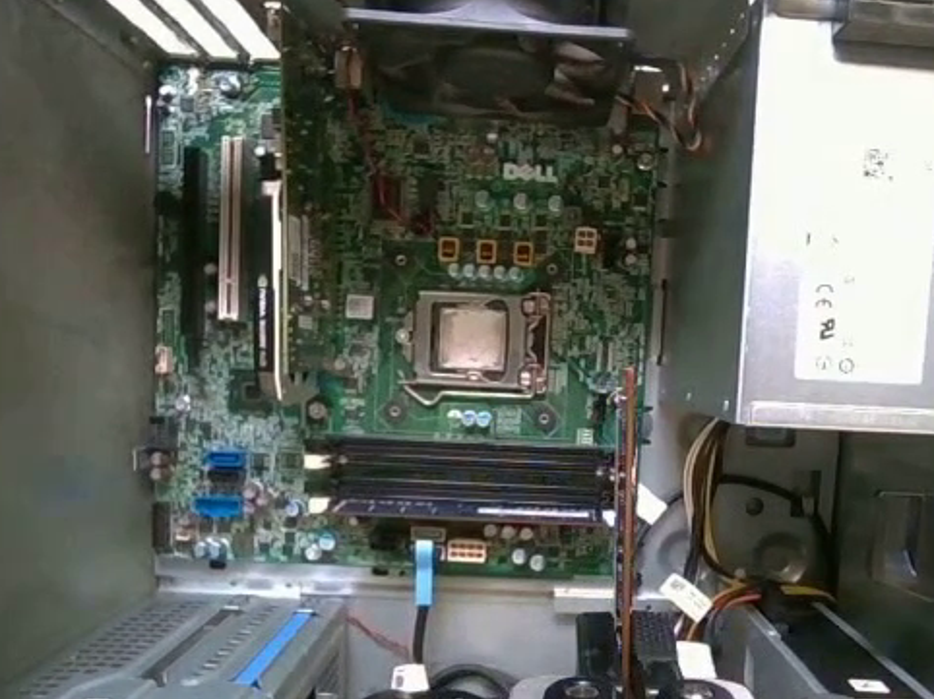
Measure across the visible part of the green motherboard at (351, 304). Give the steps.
Real span ≈ 24.3 cm
Endpoints: (157, 295), (647, 320)
Span in the image = √((647 - 157)² + (320 - 295)²) = 491 px
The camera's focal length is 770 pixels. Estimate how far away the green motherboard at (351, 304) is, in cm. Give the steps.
Depth = focal length × real span / span in the image = 770 × 24.3 / 491 = 38.1 cm
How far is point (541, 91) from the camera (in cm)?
29.5
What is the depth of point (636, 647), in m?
0.153
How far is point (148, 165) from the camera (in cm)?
36.5
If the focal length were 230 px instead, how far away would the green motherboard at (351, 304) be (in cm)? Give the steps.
Depth = focal length × real span / span in the image = 230 × 24.3 / 491 = 11.4 cm
